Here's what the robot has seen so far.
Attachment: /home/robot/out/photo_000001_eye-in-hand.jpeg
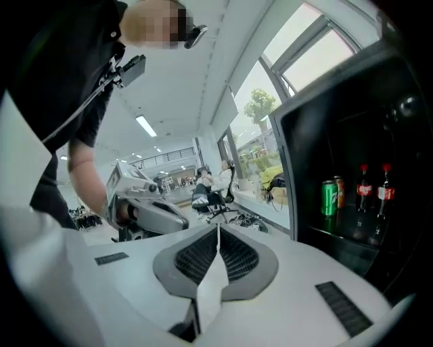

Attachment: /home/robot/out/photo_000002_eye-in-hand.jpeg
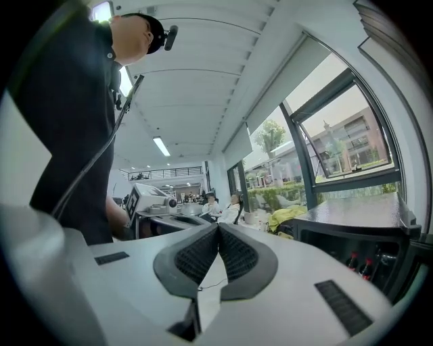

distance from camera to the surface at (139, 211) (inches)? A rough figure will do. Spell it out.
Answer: seven inches
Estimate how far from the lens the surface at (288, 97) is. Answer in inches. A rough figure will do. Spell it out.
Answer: thirty-eight inches
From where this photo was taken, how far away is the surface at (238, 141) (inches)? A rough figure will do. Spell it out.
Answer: ninety-one inches
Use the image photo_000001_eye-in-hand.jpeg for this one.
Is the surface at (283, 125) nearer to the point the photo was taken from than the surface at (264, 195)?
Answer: yep
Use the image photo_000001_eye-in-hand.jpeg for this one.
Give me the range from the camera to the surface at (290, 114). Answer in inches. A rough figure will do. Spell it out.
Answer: nine inches
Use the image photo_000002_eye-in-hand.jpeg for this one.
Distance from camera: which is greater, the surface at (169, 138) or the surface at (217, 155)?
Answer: the surface at (217, 155)
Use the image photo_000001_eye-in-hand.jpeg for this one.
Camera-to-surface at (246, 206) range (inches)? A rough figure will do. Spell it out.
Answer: seventy-five inches
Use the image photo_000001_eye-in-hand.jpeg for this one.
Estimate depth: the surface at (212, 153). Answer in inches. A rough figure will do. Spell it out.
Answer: one hundred twenty-nine inches
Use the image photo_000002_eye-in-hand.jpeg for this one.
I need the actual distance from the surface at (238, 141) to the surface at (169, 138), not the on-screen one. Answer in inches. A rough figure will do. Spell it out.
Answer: seventy-six inches
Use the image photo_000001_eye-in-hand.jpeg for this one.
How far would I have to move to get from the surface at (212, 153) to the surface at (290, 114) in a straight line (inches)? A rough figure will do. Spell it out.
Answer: one hundred twenty-two inches
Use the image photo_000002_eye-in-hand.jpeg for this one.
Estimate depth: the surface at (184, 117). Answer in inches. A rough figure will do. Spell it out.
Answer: eighty inches
